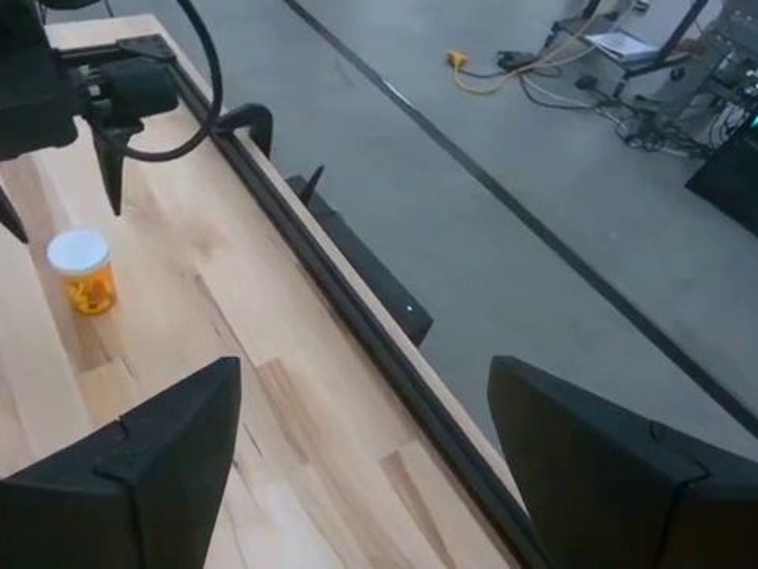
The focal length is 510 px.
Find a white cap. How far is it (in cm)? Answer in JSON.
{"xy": [79, 247], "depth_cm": 40.0}
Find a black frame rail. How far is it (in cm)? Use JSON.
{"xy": [485, 489], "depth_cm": 38.5}
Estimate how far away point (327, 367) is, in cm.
44.5
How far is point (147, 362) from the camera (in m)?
0.421
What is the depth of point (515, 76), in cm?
275.6
